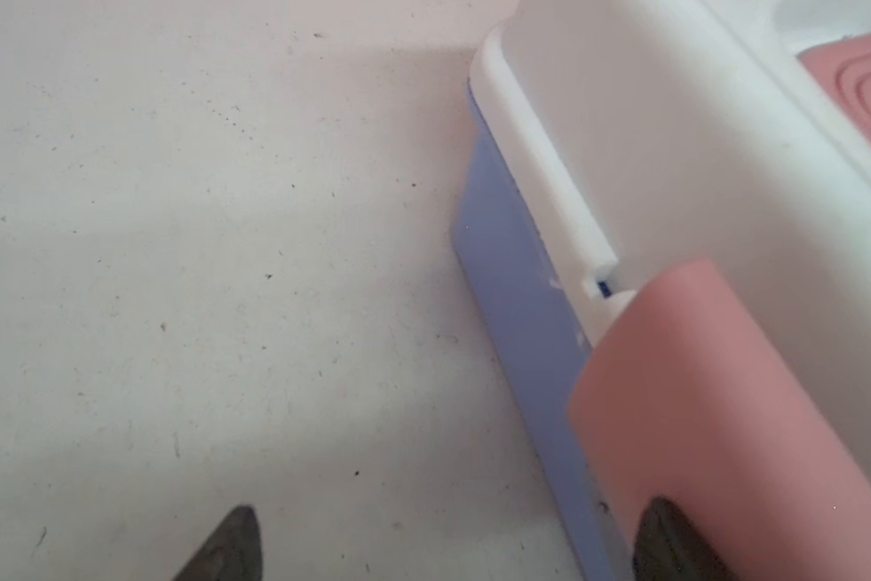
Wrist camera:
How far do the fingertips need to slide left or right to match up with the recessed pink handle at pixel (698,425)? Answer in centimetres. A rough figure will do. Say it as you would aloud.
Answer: Three centimetres right
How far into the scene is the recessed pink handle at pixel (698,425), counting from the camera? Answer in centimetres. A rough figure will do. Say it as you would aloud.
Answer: Eight centimetres
